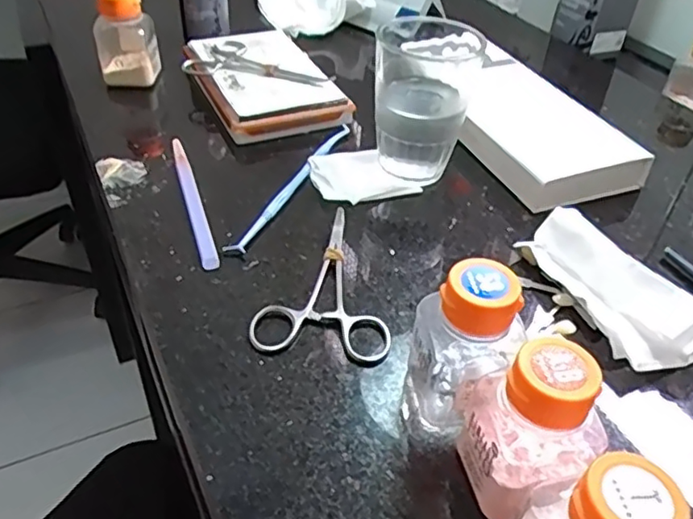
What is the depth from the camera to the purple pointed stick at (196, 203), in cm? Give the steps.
Opposite edges: (176, 137), (212, 270)
True span across the line of sight: about 8.8 cm
Apparent span = sqrt((212 - 176)^2 + (270 - 137)^2) = 138 px
Focal length: about 610 px
Depth = focal length * true span / apparent span = 610 * 8.8 / 138 = 38.9 cm
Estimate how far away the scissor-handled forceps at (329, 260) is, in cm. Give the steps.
Opposite edges: (344, 210), (345, 353)
True span across the line of sight: about 7.9 cm
Apparent span = sqrt((345 - 344)^2 + (353 - 210)^2) = 143 px
Depth = focal length * true span / apparent span = 610 * 7.9 / 143 = 33.7 cm
